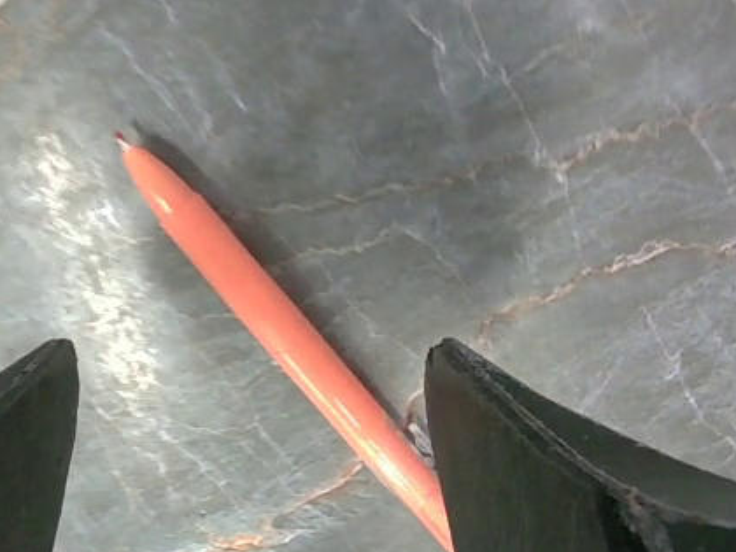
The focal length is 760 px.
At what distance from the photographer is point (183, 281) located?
17.3 centimetres

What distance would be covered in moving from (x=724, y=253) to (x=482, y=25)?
0.072m

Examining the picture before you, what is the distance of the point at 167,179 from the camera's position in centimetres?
16.0

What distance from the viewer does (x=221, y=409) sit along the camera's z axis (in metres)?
0.184

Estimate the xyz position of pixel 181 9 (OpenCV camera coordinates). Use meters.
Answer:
(-0.039, -0.055, 0.152)

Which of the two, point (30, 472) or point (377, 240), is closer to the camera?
point (30, 472)

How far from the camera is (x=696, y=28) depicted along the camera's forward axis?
0.157 meters

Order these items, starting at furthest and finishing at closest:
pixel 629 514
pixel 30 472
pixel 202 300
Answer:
pixel 202 300, pixel 30 472, pixel 629 514

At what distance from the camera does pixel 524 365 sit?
7.16 inches

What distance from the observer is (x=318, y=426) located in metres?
0.187

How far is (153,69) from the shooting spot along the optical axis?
15.6 cm

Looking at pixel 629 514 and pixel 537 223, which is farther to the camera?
pixel 537 223

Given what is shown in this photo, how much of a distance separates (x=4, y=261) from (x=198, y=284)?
0.154 ft

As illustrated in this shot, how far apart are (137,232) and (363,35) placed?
0.066 meters

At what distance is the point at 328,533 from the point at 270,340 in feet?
0.195

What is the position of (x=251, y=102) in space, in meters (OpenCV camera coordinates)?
(-0.025, -0.037, 0.159)

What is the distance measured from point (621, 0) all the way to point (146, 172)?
0.102 metres

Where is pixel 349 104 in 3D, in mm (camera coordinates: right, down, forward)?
(-4, -36, 160)

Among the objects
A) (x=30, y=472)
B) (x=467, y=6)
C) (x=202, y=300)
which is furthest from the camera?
(x=202, y=300)

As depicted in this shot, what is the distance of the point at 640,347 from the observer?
7.13 inches

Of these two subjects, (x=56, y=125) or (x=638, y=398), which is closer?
(x=56, y=125)

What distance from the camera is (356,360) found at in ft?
0.592

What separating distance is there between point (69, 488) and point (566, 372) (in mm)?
129
